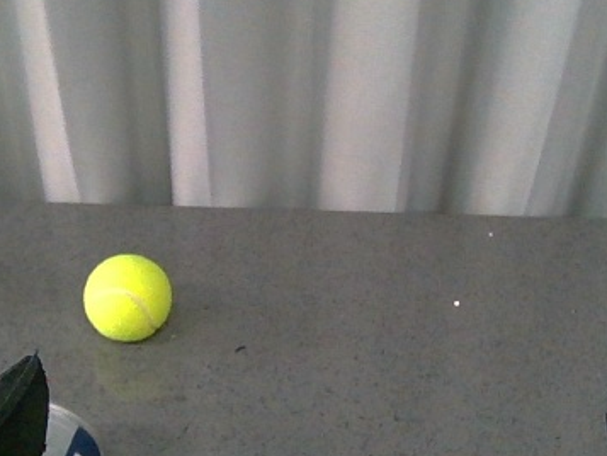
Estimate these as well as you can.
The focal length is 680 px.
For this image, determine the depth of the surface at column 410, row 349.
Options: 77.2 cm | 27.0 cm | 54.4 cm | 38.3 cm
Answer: 54.4 cm
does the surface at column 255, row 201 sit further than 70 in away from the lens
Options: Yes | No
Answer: No
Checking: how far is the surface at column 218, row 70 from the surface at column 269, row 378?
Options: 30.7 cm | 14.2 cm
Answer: 30.7 cm
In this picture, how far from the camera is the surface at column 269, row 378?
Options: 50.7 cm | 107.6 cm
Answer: 50.7 cm
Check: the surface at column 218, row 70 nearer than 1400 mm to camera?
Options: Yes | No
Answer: Yes
